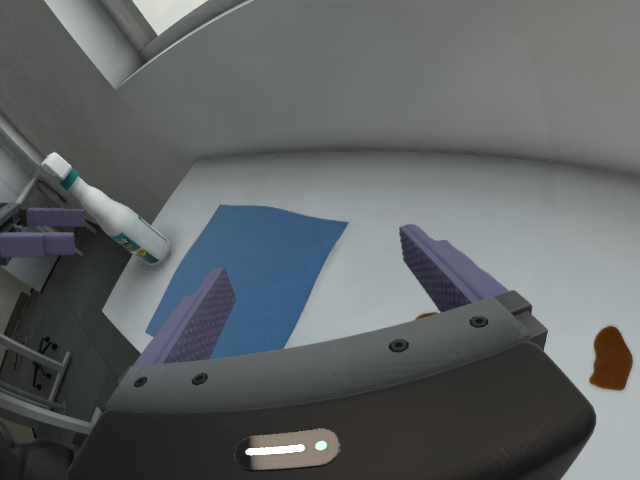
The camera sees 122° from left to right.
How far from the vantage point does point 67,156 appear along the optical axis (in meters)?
1.155

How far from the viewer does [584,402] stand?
3.2 centimetres

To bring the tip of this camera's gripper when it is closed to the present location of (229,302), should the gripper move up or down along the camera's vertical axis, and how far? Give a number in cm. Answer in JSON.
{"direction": "down", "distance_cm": 2.3}

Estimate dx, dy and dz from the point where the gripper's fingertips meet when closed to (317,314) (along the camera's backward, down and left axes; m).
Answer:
(-0.125, 0.063, -0.001)

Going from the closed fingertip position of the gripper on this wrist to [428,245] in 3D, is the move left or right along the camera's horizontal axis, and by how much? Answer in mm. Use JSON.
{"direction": "right", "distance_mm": 56}

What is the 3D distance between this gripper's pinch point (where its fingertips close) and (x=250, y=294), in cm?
20.0

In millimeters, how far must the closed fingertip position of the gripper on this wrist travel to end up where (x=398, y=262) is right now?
148

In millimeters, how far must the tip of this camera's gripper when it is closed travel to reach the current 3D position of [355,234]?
171

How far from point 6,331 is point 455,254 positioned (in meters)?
6.543

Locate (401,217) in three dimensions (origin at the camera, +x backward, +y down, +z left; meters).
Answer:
(-0.336, -0.026, -0.093)

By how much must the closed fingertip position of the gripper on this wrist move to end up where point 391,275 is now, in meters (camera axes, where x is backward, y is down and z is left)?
(-0.116, 0.021, -0.077)

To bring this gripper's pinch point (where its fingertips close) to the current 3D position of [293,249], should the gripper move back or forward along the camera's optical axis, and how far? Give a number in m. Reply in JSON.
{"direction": "forward", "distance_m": 0.188}

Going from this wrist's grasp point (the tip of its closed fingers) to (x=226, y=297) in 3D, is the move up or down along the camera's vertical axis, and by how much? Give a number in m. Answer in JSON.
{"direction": "down", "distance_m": 0.019}

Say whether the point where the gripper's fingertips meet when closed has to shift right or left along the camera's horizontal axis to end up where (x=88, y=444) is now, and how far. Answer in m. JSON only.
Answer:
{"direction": "left", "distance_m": 0.051}

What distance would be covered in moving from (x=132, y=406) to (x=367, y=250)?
0.291 metres

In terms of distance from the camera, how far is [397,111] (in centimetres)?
34.1

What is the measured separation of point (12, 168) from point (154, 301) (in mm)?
4976

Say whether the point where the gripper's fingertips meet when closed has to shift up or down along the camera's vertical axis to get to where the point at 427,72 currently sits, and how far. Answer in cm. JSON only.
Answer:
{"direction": "up", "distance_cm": 19.6}

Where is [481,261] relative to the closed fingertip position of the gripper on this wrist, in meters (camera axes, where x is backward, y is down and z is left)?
(-0.082, 0.006, -0.163)

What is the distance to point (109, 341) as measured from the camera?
6.043ft
